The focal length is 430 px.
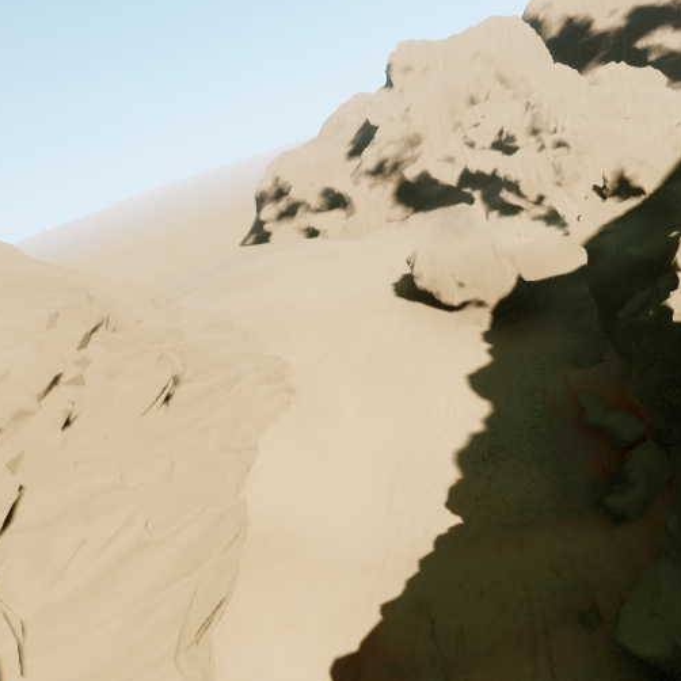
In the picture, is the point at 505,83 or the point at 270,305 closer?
the point at 270,305

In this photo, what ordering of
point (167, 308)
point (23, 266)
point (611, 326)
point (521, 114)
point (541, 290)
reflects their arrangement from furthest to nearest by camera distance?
point (521, 114)
point (541, 290)
point (167, 308)
point (23, 266)
point (611, 326)

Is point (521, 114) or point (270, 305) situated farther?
point (521, 114)

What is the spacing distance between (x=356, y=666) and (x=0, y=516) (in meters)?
10.6

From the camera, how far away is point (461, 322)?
33.4 metres

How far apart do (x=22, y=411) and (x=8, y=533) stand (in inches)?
126

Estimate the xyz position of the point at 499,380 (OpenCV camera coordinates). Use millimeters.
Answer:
(10171, 2432, 27292)

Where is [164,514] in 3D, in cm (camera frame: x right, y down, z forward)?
(-556, 549, 1463)

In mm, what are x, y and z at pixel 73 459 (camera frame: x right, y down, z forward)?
(-8228, 3606, 14232)

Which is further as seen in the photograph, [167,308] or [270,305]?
[270,305]

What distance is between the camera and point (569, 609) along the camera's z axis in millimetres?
14167

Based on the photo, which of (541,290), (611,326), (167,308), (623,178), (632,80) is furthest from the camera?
(632,80)

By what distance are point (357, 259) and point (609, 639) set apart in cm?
4174

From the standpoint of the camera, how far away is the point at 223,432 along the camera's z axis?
19.9 meters

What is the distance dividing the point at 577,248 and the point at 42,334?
43170mm

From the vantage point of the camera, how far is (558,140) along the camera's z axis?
1888 inches

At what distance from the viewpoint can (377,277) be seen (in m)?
43.1

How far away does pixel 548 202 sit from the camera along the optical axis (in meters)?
46.3

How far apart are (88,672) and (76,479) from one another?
5.41 meters

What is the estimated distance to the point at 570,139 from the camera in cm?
4646

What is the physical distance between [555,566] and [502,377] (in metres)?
13.3

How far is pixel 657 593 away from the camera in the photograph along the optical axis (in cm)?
1118

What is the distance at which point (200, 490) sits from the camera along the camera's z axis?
16.3 metres
